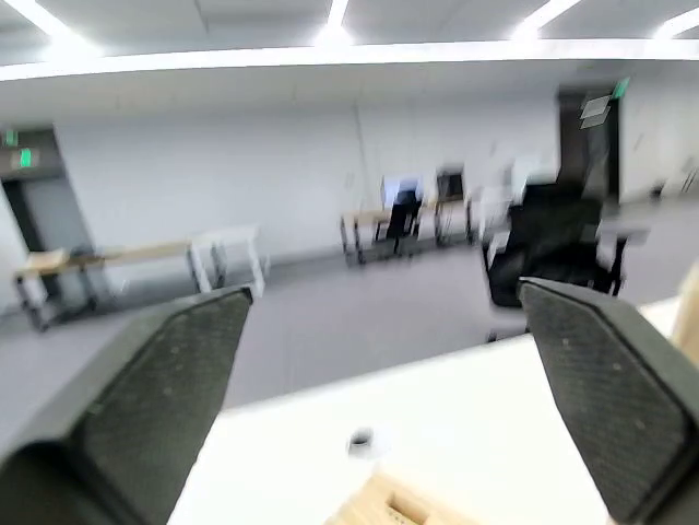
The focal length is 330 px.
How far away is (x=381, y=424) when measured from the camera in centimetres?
42.6

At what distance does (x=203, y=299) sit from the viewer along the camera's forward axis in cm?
7.7

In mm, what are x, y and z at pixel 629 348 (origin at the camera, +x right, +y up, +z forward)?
(46, -12, 57)

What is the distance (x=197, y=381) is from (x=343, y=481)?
0.341 meters

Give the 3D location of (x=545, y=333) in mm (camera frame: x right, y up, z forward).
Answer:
(46, -13, 83)

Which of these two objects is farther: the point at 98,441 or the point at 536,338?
the point at 536,338

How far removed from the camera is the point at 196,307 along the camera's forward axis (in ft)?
0.234

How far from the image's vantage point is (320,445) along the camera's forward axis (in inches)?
15.95

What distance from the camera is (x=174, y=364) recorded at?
0.209ft

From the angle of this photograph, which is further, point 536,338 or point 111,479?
point 536,338

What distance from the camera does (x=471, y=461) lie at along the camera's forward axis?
1.167ft

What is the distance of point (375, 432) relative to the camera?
41.5 cm

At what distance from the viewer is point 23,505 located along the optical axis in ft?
0.135

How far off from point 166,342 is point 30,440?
2.3 centimetres

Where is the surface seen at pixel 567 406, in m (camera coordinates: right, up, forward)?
(0.046, -0.029, 0.075)

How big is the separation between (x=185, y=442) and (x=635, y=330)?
0.088 metres

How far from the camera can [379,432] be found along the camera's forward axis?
414 millimetres

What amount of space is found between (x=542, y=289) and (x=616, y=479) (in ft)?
0.136
